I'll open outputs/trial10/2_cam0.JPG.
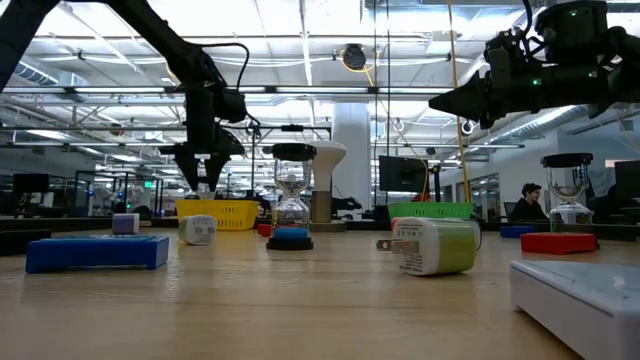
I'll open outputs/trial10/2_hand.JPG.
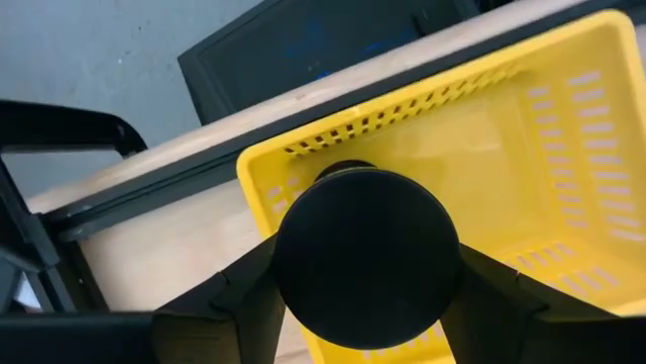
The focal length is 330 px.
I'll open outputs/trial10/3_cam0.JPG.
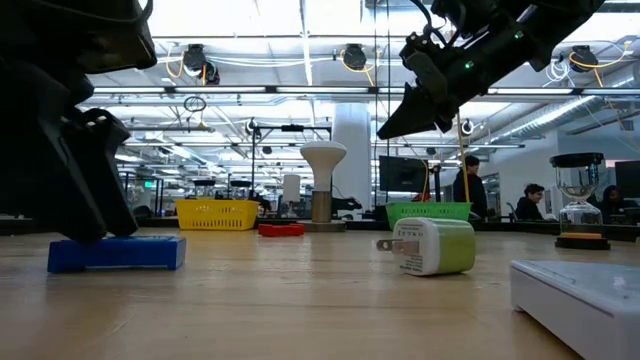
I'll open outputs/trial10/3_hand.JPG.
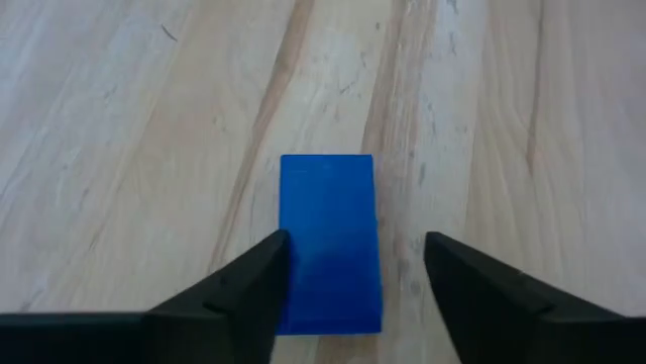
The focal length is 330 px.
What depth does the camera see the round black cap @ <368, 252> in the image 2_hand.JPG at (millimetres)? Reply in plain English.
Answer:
The round black cap @ <368, 252> in the image 2_hand.JPG sits 83 mm from the camera.
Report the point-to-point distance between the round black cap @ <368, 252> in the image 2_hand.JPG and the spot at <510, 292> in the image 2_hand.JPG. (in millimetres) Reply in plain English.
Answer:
The straight-line distance between the round black cap @ <368, 252> in the image 2_hand.JPG and the spot at <510, 292> in the image 2_hand.JPG is 32 mm.
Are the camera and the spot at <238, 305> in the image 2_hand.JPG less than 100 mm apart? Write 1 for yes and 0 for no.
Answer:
1
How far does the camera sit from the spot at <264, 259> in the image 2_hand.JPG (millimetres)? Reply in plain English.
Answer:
The image puts the spot at <264, 259> in the image 2_hand.JPG at a depth of 83 mm.
